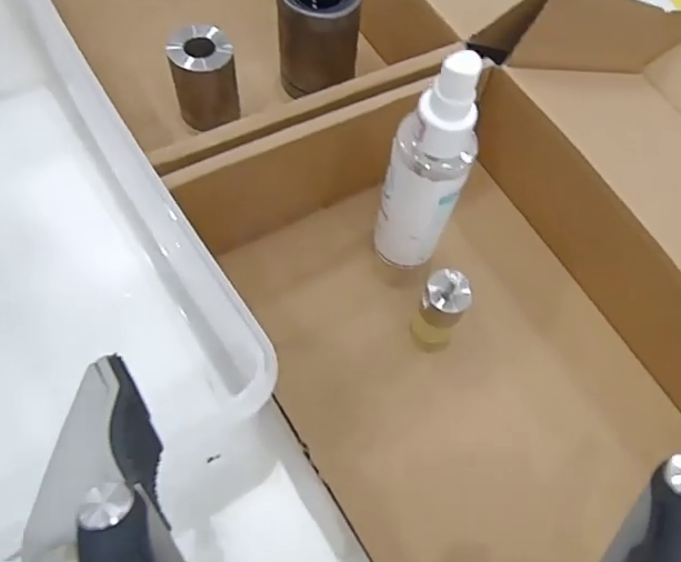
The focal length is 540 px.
The bottle at column 424, row 169 and the spot at pixel column 443, row 509: distance (centimetres)? Round it.
18 centimeters

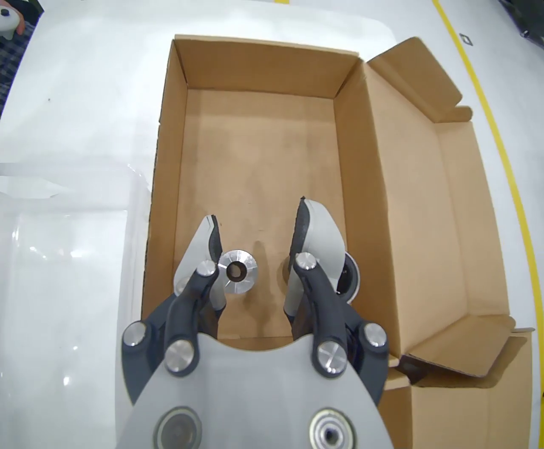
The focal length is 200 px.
The spot at pixel column 332, row 66 and the spot at pixel column 341, row 97: distance (centimetres)? Round it.
4 centimeters

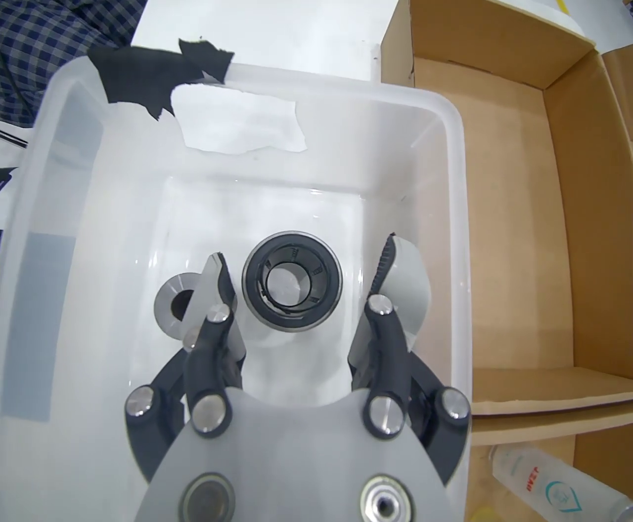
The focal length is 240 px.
The spot at pixel column 231, row 232 and the spot at pixel column 436, row 230: distance (centimetres)? Round it.
15 centimeters

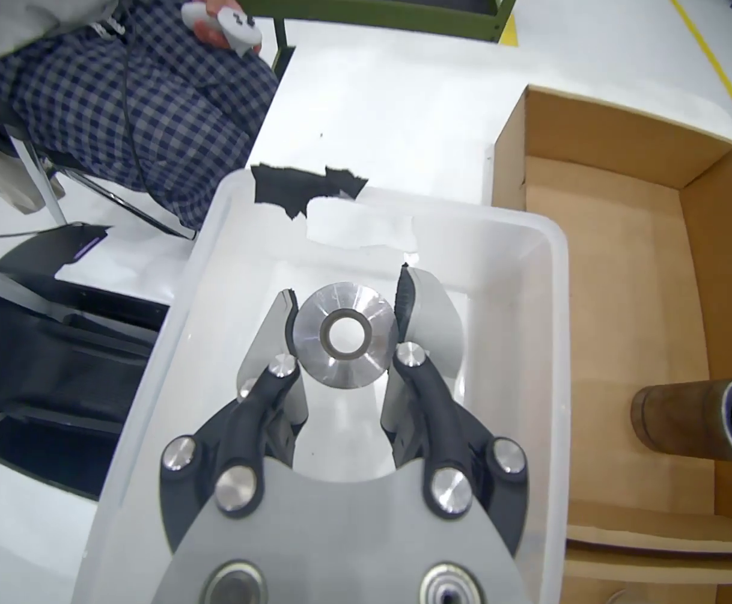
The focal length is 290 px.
The spot at pixel column 397, row 254 and the spot at pixel column 317, row 59: distance (centimetres)? Round it.
31 centimeters

